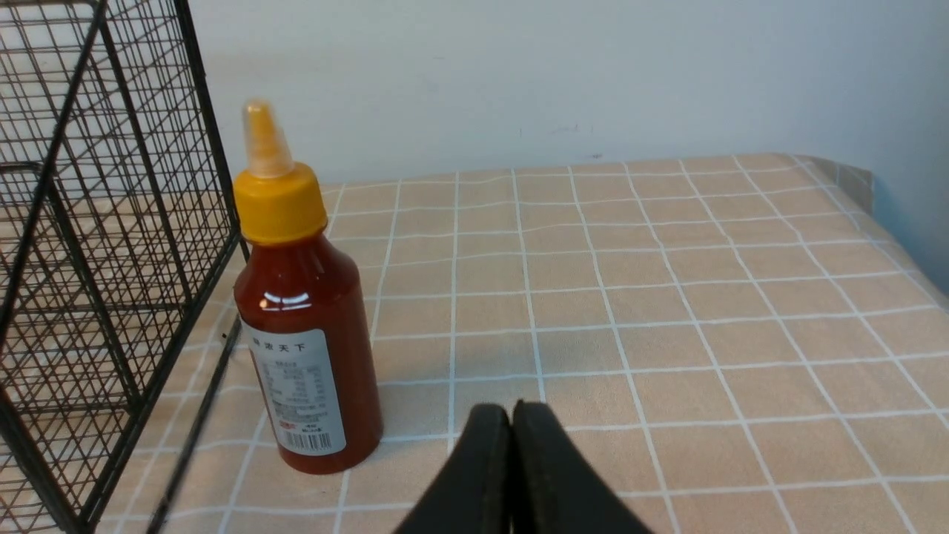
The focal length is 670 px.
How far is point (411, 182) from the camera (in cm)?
55.6
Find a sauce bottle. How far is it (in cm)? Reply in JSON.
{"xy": [307, 327], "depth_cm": 26.5}
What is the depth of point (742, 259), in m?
0.446
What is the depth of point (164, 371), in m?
0.307
